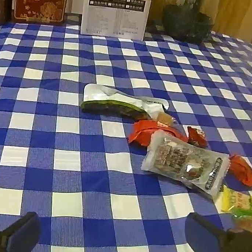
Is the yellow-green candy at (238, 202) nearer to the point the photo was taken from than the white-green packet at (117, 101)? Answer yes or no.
yes

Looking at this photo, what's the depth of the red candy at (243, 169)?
29.7 cm

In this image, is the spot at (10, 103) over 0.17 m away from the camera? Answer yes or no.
yes

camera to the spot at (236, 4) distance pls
68.9 cm

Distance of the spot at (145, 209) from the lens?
24.9 cm

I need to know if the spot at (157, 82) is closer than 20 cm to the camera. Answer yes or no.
no

